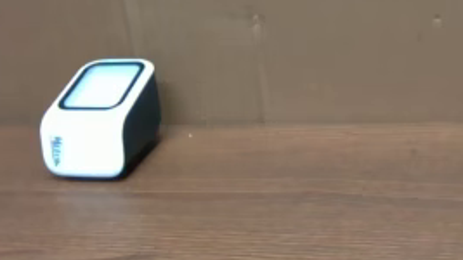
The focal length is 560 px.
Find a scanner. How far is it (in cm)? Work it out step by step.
Location: (99, 118)
Edge pixels: (42, 119), (160, 119)
Span in the image = 160 - 42 = 118 px
Real span ~ 11.7 cm
Depth = focal length * real span / span in the image = 560 * 11.7 / 118 = 55.5 cm
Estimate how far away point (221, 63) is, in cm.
63.8
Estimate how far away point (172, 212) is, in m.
0.493
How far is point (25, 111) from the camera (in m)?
0.717
